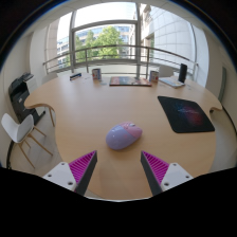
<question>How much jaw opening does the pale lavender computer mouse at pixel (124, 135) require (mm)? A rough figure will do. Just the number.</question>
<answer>57</answer>
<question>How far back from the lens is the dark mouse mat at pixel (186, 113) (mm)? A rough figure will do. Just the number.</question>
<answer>329</answer>
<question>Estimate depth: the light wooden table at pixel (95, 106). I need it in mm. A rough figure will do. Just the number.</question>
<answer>368</answer>
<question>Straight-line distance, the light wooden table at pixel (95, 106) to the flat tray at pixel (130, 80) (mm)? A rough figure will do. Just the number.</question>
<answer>362</answer>
